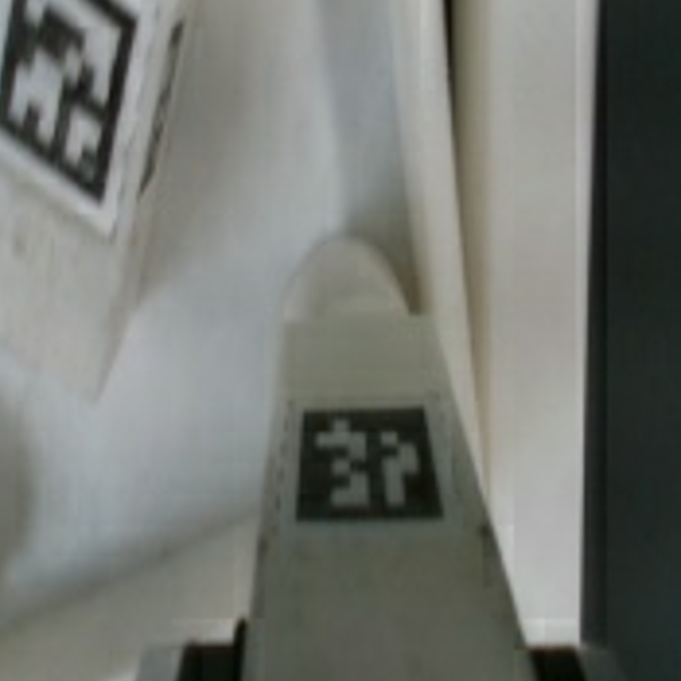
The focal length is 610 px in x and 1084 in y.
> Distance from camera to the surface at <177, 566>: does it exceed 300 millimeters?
No
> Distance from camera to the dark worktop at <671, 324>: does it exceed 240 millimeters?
No
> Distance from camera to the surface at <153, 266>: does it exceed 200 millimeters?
No
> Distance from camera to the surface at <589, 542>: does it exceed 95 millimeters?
Yes
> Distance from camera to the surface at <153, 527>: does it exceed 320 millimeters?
No
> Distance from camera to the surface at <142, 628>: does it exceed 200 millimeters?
No
